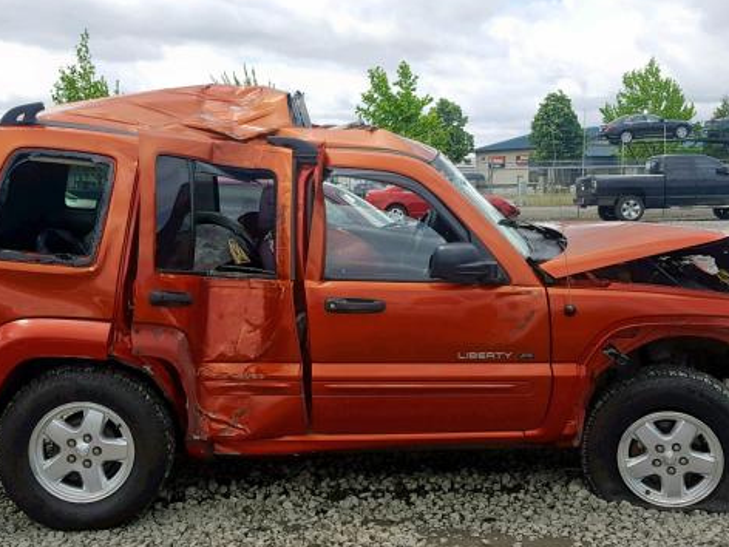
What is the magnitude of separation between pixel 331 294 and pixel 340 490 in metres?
1.13

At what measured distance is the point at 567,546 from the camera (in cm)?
368

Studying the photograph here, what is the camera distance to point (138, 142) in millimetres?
3872

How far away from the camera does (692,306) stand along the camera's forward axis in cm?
396

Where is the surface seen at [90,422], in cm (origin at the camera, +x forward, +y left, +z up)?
(382, 126, -69)

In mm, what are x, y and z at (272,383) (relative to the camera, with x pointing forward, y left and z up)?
(3868, 429, -515)

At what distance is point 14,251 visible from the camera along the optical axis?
3.89m

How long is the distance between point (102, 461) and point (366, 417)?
49.0 inches

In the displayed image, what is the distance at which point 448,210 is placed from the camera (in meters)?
4.00

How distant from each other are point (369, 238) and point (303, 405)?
0.86 m

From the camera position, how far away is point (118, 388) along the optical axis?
3.81 metres

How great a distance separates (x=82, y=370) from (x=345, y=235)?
4.52 feet

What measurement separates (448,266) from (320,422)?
3.17 feet

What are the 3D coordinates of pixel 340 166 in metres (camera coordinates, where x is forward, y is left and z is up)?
(4.00, 0.12, 0.52)

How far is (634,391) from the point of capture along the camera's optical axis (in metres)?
3.96

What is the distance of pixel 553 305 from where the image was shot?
3.92 m

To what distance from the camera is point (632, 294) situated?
156 inches

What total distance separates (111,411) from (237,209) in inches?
44.4
